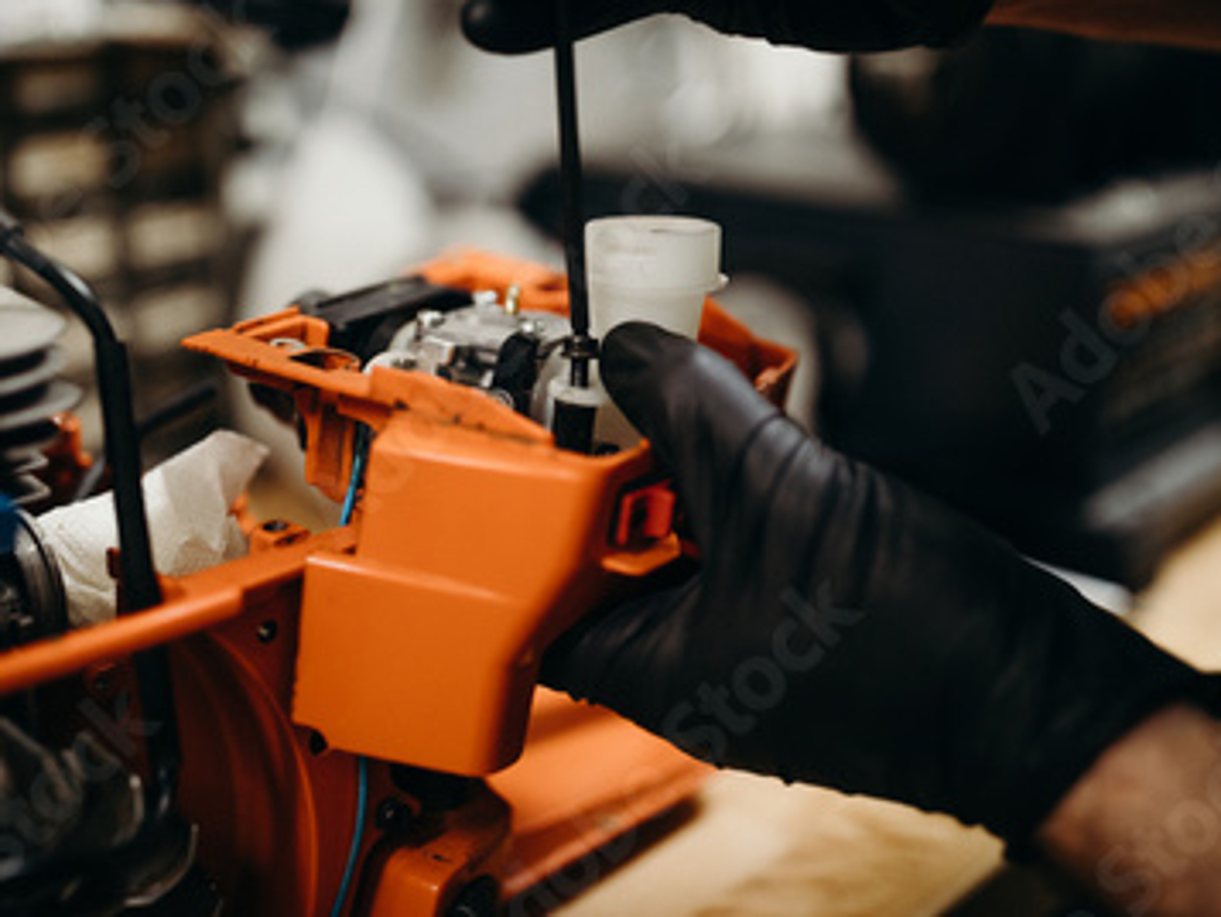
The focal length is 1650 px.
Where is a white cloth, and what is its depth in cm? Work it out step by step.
Pixel: (169, 514)
Edges: (63, 579), (268, 453)
Size in pixels = √((268 - 63)² + (579 - 453)²) = 241 px
Physical size ≈ 7.1 cm
Distance from the camera = focal length · physical size / size in pixels = 1650 · 7.1 / 241 = 48.6 cm
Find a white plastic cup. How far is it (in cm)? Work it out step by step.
Pixel: (651, 272)
Edges: (589, 278), (719, 261)
Size in pixels = √((719 - 589)² + (278 - 261)²) = 131 px
Physical size ≈ 3.7 cm
Distance from the camera = focal length · physical size / size in pixels = 1650 · 3.7 / 131 = 46.6 cm
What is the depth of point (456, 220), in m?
0.941
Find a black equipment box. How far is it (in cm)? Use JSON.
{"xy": [1034, 343], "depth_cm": 76.6}
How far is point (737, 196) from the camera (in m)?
0.869
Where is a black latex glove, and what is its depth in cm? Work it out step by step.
Pixel: (853, 621)
Edges: (607, 381), (1099, 751)
Size in pixels = √((1099 - 607)² + (751 - 381)²) = 616 px
Physical size ≈ 16.1 cm
Distance from the camera = focal length · physical size / size in pixels = 1650 · 16.1 / 616 = 43.1 cm
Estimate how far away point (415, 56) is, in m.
1.010
